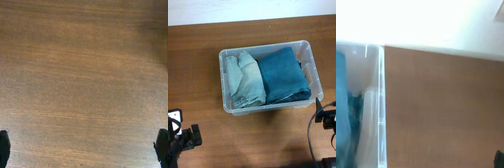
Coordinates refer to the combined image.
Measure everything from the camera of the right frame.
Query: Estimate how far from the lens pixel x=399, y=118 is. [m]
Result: 0.424
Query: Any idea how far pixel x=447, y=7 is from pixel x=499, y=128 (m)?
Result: 0.351
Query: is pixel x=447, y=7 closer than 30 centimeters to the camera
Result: nope
